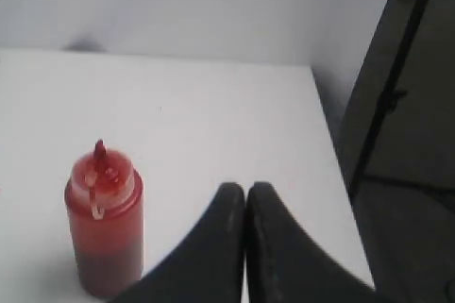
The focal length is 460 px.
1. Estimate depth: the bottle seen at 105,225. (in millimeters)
423mm.
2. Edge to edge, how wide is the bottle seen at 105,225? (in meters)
0.068m.
